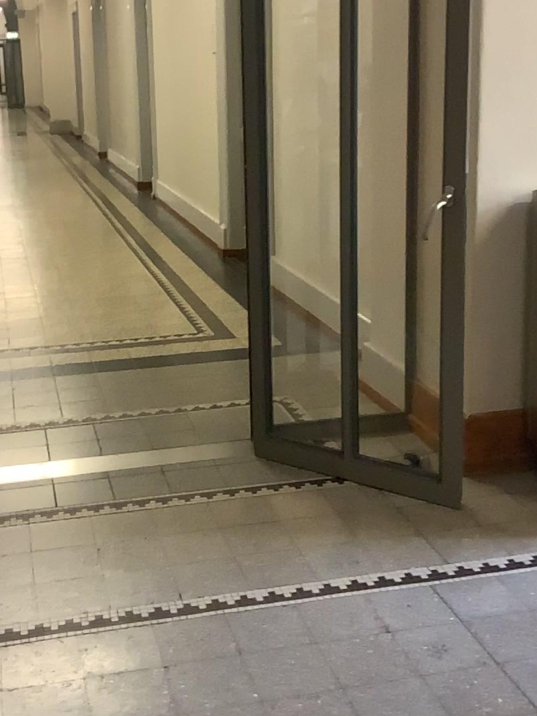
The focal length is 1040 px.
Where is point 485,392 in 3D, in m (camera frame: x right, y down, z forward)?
(0.78, 0.12, 3.87)

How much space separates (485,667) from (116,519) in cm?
133

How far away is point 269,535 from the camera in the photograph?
3379 mm

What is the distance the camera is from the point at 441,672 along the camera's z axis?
2.65m

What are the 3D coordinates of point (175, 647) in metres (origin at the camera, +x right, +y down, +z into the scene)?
(-0.24, 0.74, 2.76)

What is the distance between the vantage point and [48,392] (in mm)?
4713

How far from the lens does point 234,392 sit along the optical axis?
4703mm

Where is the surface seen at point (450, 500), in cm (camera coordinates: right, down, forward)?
(60, 46, 355)

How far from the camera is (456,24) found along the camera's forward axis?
3144mm

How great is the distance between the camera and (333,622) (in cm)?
288

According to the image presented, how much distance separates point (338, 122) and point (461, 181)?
27.9 inches

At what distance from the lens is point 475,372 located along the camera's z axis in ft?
12.6

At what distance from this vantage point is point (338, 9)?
3801 mm

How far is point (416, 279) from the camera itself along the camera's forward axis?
3.51 metres
